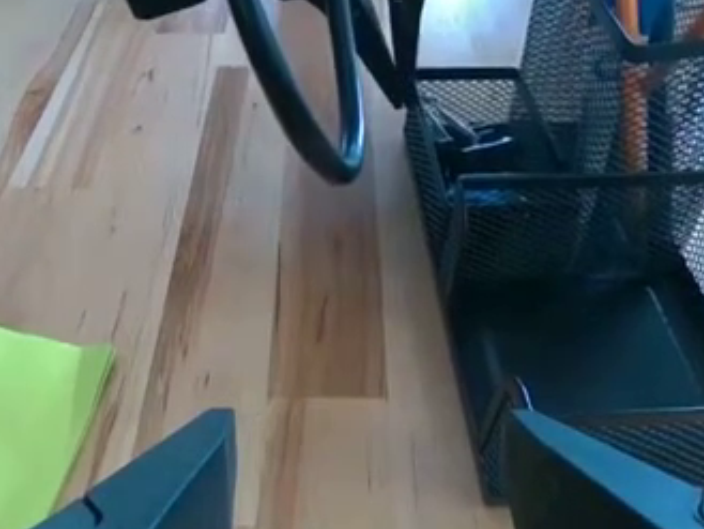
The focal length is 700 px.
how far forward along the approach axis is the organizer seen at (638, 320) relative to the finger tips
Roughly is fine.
0.16 m.

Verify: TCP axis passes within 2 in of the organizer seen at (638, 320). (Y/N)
N.

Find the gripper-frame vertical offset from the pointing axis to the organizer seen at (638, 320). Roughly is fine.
Down 0.04 m.

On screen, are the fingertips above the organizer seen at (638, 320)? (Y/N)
N.

